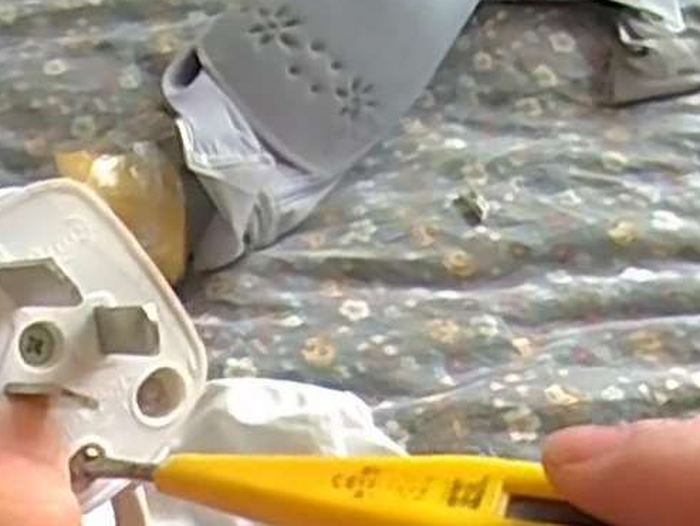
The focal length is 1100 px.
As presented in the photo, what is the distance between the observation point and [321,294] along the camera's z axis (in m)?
0.445

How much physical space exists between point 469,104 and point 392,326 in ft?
0.498

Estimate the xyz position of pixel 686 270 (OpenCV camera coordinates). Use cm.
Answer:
(13.8, 0.3, 45.0)

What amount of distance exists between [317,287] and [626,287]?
12.6 cm

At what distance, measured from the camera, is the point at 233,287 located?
448 millimetres

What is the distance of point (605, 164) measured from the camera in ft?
1.600

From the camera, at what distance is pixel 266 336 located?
0.423m

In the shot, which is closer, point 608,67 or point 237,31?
point 237,31

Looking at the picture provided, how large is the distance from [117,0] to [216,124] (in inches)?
6.36

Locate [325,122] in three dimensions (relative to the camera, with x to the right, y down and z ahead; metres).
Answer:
(-0.010, -0.060, 0.478)

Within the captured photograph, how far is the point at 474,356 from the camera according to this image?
0.420 m

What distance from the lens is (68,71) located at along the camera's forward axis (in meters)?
0.527

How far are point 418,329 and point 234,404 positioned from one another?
8.3 cm

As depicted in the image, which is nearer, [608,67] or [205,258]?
[205,258]

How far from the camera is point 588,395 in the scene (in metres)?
0.397

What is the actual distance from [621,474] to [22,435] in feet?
0.289

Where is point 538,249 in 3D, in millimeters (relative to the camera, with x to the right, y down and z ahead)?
(78, -5, 456)

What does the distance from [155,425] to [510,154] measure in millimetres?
330

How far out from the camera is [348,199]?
0.488 metres

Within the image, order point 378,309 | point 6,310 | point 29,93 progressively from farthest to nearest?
1. point 29,93
2. point 378,309
3. point 6,310

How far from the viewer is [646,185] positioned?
479 millimetres

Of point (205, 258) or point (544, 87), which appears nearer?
point (205, 258)

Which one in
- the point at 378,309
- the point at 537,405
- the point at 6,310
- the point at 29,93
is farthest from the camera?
the point at 29,93
